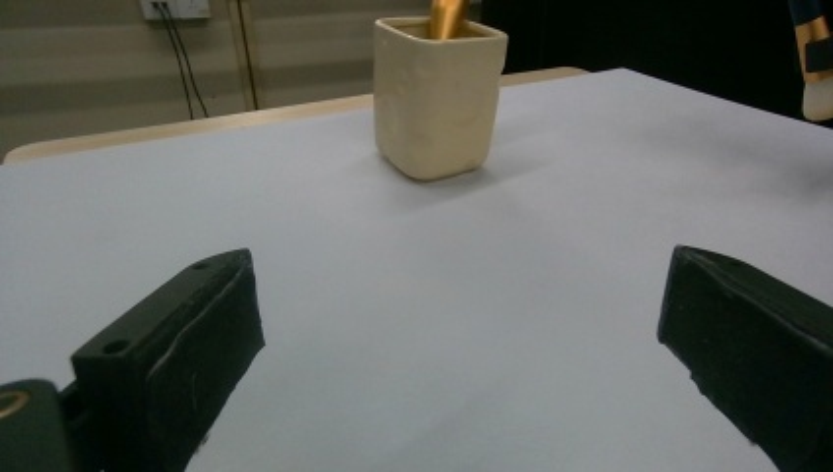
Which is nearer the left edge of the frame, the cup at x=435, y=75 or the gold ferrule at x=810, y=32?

The cup.

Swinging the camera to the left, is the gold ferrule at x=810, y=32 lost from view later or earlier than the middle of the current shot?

Earlier.

